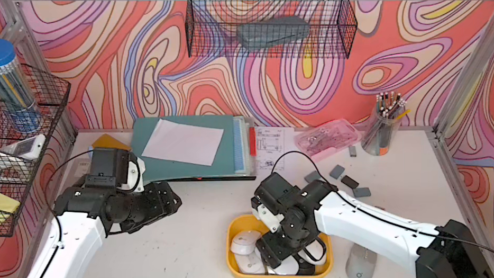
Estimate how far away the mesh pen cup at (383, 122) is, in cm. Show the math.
Edges: (373, 154), (393, 91)
Actual size ≈ 19.4 cm
Size in pixels = √((393 - 373)² + (154 - 91)²) = 66 px
Focal length ≈ 390 px
Distance from the camera = focal length · actual size / size in pixels = 390 · 19.4 / 66 = 114.6 cm
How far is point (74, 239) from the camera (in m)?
0.509
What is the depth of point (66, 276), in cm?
47.0
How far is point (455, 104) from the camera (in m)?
1.177
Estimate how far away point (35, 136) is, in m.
0.758
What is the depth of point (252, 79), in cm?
113.3
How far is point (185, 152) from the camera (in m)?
1.123
